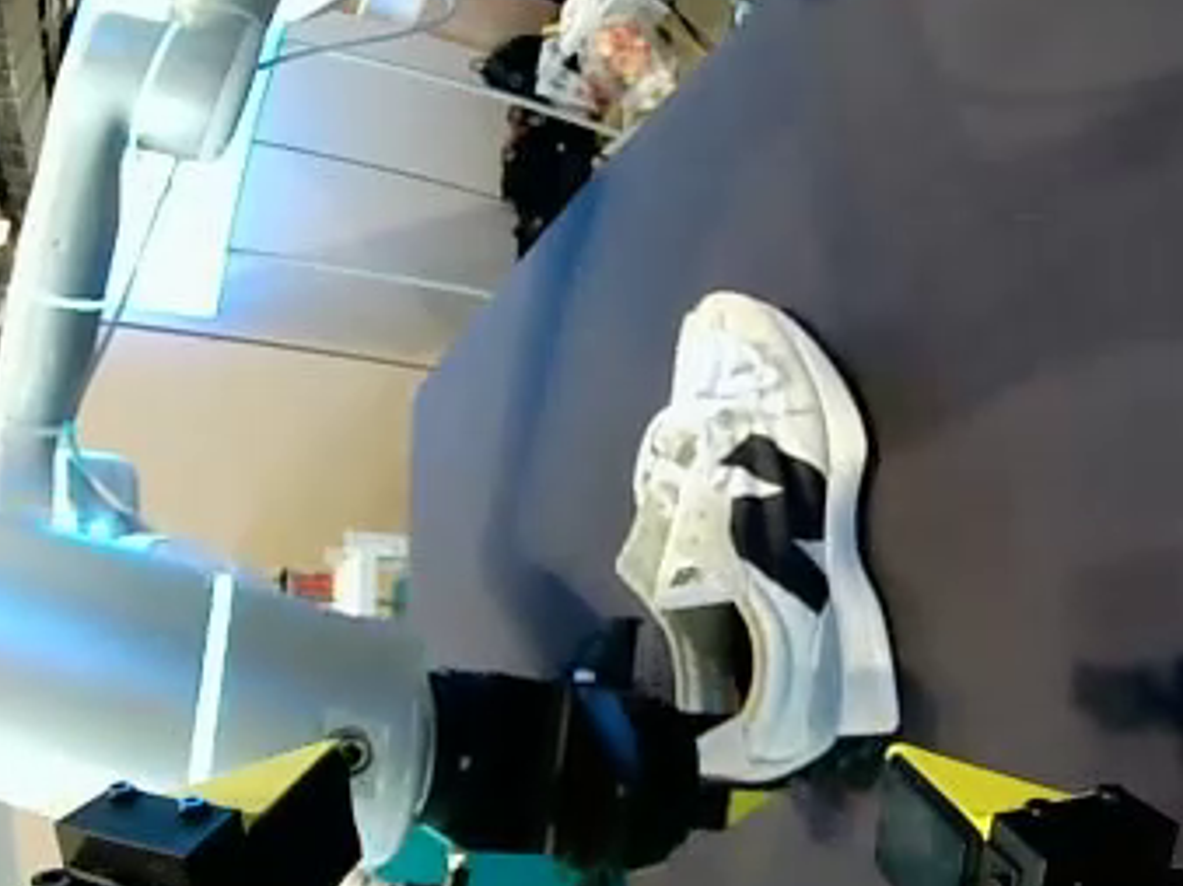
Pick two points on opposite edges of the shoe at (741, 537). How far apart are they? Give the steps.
Actual span: about 12.8 cm
Endpoints: (622, 551), (855, 524)
Span in the image = sqrt((855 - 622)^2 + (551 - 524)^2) = 235 px
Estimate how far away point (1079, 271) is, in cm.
29.0
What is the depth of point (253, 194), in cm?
230.0
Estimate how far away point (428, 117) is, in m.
2.721
